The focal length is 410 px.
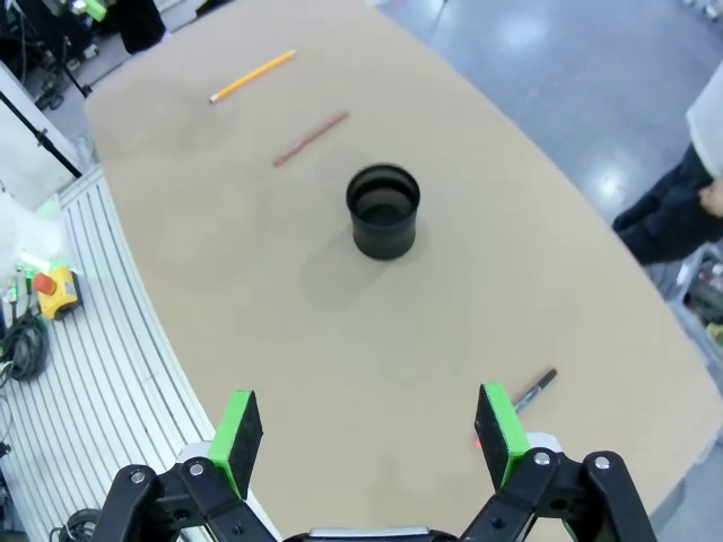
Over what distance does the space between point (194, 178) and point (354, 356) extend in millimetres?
369

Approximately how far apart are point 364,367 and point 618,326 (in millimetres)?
347

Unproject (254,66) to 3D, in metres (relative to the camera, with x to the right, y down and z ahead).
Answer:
(-0.196, -0.395, 0.660)

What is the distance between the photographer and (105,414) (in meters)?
0.616

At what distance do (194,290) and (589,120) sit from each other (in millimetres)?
1981

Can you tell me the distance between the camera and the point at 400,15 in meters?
2.013

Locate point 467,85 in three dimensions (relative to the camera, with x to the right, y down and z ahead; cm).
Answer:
(17.4, -32.8, 61.3)

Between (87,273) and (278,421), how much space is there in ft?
1.793

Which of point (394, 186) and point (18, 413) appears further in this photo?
point (18, 413)

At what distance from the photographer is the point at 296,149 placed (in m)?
0.591

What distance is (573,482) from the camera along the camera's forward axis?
87mm

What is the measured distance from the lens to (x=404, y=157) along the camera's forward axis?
0.576 m

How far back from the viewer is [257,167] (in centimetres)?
58.8

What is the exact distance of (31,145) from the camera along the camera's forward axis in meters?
1.375

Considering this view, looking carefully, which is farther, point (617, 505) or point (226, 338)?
point (226, 338)

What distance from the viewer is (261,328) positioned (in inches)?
20.17

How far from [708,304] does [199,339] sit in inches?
67.20

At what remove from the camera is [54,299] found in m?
0.632

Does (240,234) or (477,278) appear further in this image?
(240,234)

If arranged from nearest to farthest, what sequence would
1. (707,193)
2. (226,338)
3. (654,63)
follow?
(226,338) → (707,193) → (654,63)

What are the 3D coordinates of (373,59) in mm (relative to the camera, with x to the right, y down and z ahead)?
(19, -390, 644)

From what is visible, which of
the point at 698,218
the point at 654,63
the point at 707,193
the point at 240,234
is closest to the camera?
the point at 240,234

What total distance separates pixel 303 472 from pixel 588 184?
66.99 inches
